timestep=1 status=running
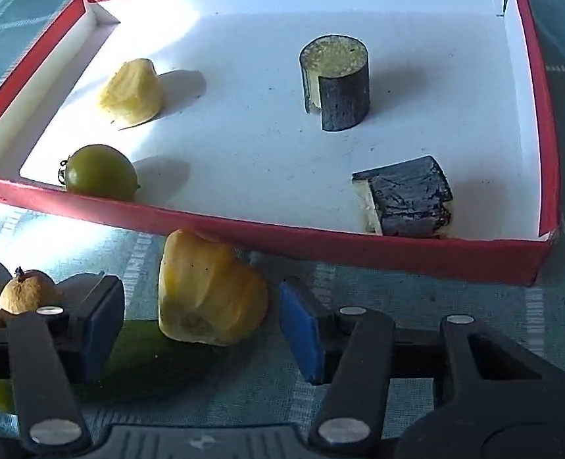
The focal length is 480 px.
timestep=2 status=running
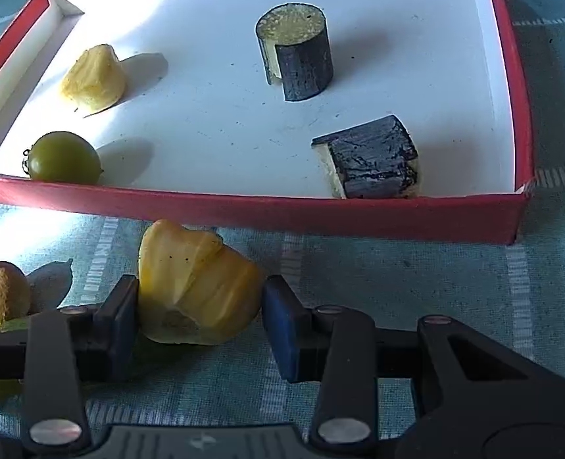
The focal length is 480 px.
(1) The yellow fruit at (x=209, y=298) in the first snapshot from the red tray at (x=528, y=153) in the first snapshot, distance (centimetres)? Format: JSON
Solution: {"estimate_cm": 16.1}
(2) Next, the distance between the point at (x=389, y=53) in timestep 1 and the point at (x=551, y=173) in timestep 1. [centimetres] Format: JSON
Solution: {"estimate_cm": 13.1}
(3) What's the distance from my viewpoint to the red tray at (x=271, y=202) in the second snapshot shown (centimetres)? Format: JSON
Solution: {"estimate_cm": 17.2}
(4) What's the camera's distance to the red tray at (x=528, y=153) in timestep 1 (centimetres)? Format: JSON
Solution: {"estimate_cm": 21.3}
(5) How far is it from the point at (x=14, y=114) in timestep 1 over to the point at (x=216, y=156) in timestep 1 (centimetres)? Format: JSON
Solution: {"estimate_cm": 15.2}
